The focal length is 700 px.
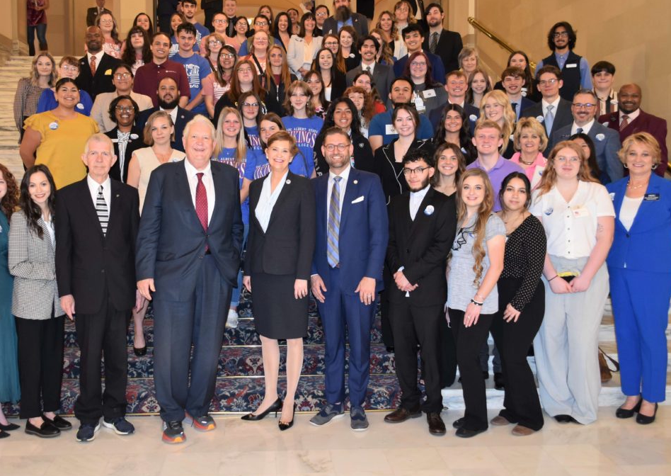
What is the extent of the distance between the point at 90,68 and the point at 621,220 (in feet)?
18.1

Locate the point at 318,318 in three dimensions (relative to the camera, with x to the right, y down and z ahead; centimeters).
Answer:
(-13, 65, 565)

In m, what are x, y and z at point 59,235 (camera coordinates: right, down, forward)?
(-1.62, -0.01, 4.09)

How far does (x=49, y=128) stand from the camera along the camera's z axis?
5.39 metres

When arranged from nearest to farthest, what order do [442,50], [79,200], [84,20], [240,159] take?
[79,200], [240,159], [442,50], [84,20]

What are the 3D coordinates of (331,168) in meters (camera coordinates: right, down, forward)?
(-0.03, -0.45, 4.52)

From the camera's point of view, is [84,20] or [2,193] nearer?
[2,193]

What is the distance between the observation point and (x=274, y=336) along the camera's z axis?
14.1ft

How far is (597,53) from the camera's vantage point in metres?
9.21

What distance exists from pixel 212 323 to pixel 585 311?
2377 mm

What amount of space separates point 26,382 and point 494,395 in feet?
9.99

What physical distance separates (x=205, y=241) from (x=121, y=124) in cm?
199

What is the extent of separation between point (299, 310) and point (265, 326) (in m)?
0.23

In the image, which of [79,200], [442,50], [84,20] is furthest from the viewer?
[84,20]

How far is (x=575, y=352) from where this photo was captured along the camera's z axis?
4.56m

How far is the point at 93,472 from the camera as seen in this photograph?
374 centimetres

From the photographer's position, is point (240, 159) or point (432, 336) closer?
point (432, 336)

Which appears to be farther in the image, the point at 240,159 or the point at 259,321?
the point at 240,159

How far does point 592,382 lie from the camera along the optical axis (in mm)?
4545

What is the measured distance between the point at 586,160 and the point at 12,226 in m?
3.74

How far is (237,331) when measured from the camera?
5447 millimetres

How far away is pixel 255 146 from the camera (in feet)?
18.4

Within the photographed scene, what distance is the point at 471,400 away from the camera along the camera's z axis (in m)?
4.34
